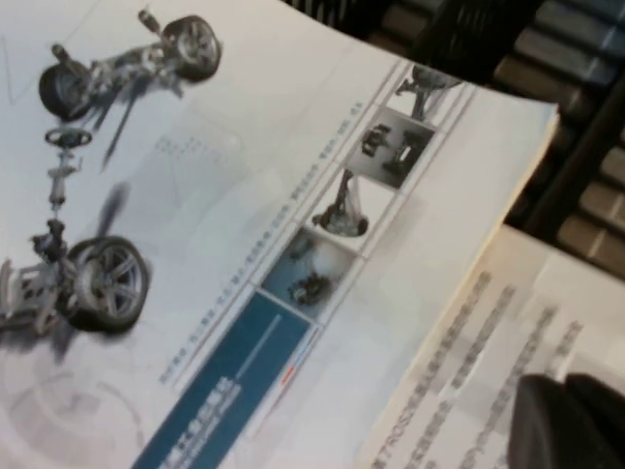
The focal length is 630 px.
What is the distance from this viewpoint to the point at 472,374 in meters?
0.191

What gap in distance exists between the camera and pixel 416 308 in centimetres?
19.6

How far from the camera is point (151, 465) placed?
7.50 inches

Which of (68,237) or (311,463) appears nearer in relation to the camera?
(311,463)

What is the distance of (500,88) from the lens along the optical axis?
38.3 cm

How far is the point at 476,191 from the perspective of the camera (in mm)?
204

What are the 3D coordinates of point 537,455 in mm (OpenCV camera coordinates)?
(36, 36, 101)

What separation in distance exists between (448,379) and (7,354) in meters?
0.143

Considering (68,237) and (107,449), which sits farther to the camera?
(68,237)

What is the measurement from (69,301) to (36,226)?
0.034 metres

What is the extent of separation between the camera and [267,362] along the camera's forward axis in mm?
197

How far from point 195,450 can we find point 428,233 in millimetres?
100

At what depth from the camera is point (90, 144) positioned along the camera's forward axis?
228 millimetres

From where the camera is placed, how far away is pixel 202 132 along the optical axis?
0.741 feet

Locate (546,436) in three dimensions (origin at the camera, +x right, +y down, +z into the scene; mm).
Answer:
(35, 30, 94)

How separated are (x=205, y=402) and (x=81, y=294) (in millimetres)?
54

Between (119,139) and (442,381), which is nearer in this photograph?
(442,381)
